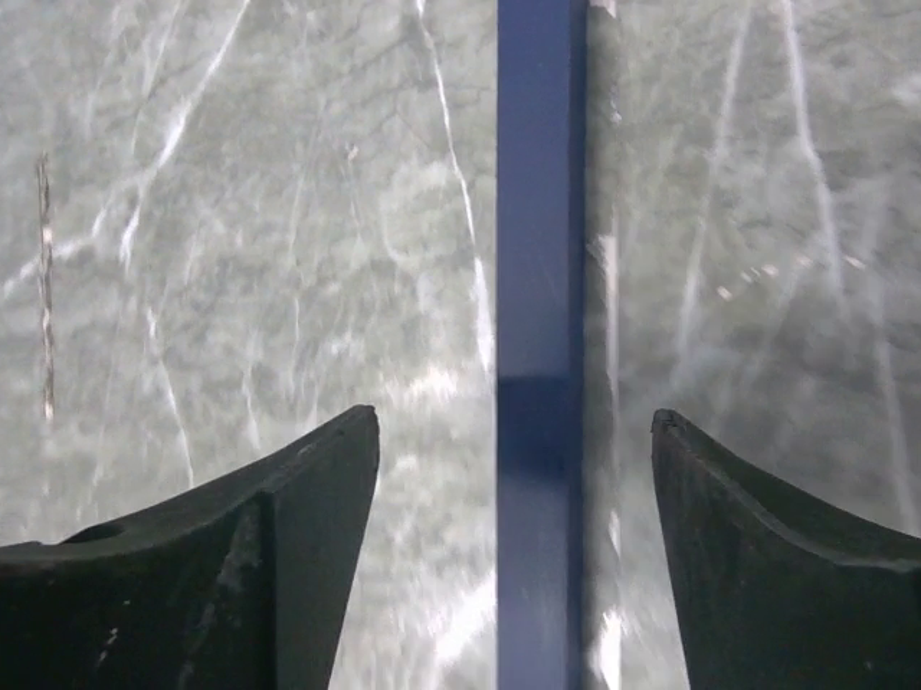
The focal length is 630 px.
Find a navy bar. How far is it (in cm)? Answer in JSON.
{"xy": [540, 108], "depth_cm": 17.0}
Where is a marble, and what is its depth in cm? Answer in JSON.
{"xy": [264, 130], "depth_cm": 20.9}
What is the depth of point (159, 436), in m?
0.228
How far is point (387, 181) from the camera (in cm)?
19.7
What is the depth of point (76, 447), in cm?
24.0
